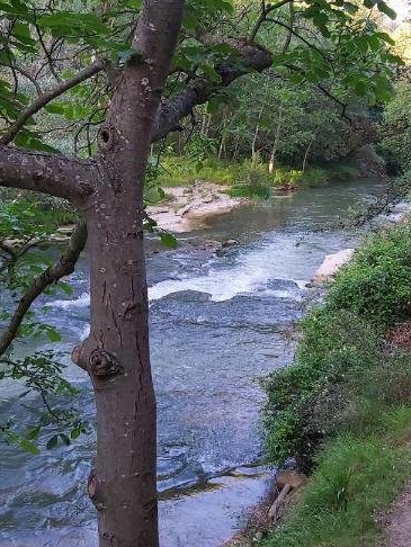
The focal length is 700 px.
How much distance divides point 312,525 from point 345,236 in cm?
1640

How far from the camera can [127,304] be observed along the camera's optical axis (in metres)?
2.42

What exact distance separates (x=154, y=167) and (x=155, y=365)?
305 inches

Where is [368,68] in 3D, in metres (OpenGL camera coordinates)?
(0.86, 1.09, -3.66)

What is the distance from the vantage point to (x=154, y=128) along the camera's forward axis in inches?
109

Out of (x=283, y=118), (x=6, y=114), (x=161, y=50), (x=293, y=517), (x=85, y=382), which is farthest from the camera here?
(x=283, y=118)

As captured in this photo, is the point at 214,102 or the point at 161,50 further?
the point at 214,102

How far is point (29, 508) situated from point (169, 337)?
18.0 ft

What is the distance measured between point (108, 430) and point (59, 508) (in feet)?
21.0

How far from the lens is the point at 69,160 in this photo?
2.40m

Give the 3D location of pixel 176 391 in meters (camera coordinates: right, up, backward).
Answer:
(-0.47, -1.83, -11.18)

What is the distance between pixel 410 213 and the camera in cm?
1686

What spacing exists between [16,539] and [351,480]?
3642mm

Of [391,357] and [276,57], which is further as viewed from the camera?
[391,357]

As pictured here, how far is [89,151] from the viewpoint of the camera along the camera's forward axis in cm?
344

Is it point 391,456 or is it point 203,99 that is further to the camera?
point 391,456

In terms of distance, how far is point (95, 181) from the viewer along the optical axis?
239 cm

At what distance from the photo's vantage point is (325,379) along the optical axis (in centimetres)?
914

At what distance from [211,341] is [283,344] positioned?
1335 mm

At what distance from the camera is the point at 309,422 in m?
8.72

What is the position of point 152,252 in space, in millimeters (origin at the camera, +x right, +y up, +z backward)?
(-1477, 596, -19404)

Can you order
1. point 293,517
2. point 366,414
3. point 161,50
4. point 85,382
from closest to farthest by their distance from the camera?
point 161,50
point 293,517
point 366,414
point 85,382

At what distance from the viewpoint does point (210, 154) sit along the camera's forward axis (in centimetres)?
579
